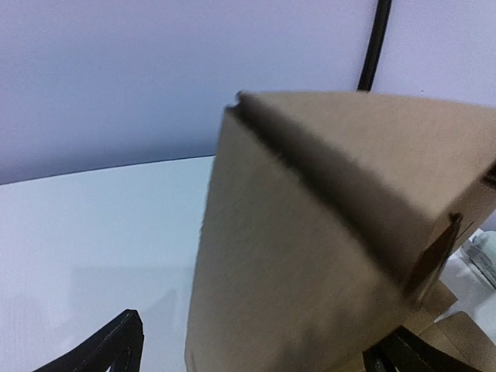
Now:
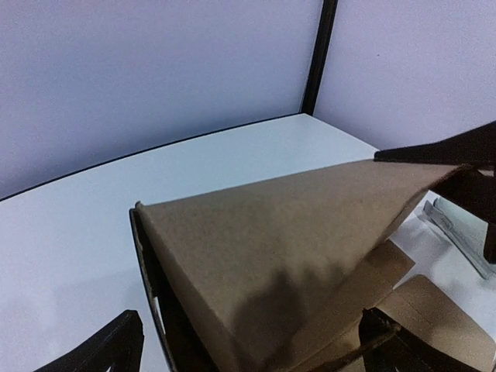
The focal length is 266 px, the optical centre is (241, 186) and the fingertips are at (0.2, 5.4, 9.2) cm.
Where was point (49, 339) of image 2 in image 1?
[57, 339]
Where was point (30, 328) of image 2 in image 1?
[35, 329]
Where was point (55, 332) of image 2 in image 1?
[65, 331]
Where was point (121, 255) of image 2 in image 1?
[151, 251]
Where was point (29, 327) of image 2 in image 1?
[34, 327]
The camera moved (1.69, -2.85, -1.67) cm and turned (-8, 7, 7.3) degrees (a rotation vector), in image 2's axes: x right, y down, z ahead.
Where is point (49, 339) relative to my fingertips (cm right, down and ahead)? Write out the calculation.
In image 1: (57, 339)
Lens distortion: too large to triangulate
Depth by eye ≈ 17.6 cm
Right of the camera ≈ -18.0 cm
Down from the camera ≈ 14.3 cm
From the fingertips = (right, down, depth) - fingertips = (-18.0, 14.3, 17.6) - (0.2, 5.4, 9.2) = (-18.2, 8.9, 8.4) cm
Between the fingers? no
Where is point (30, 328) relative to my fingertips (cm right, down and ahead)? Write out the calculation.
In image 1: (35, 329)
Lens distortion: too large to triangulate
Depth by eye ≈ 17.7 cm
Right of the camera ≈ -20.7 cm
Down from the camera ≈ 13.9 cm
From the fingertips = (right, down, depth) - fingertips = (-20.7, 13.9, 17.7) - (0.2, 5.4, 9.2) = (-20.9, 8.5, 8.5) cm
Between the fingers? no
